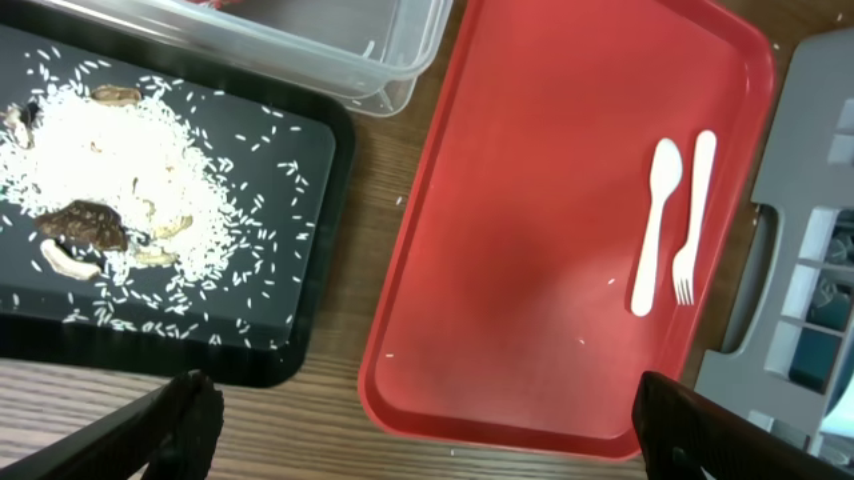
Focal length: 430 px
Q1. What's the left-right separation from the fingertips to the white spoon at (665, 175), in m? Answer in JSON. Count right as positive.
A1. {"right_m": 0.207}

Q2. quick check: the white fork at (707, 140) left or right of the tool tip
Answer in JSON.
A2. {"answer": "right"}

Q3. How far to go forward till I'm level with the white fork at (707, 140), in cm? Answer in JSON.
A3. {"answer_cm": 31.6}

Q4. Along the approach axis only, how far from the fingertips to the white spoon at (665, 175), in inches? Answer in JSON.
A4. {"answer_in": 11.5}

